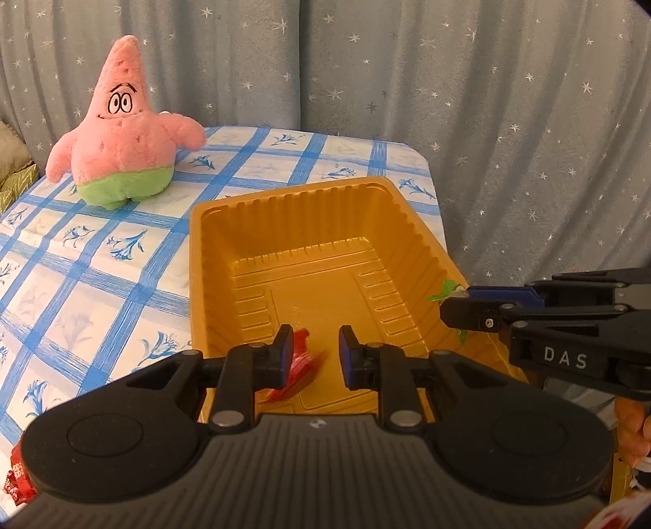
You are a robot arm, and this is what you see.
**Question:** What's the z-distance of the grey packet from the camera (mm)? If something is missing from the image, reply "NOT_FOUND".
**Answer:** NOT_FOUND

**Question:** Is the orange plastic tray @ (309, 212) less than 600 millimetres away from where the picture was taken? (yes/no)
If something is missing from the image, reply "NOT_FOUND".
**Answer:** Yes

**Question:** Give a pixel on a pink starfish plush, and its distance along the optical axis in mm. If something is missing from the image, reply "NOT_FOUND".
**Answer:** (121, 154), 313 millimetres

